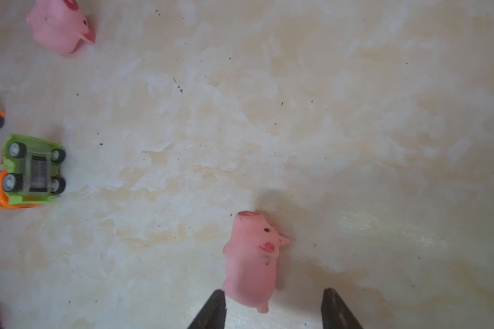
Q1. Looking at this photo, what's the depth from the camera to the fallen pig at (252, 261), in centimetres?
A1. ~10.8 cm

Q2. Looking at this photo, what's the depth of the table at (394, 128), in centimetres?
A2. ~12.7 cm

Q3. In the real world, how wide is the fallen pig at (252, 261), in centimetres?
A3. ~3.0 cm

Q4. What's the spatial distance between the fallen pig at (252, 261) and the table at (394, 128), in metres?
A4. ~0.108 m

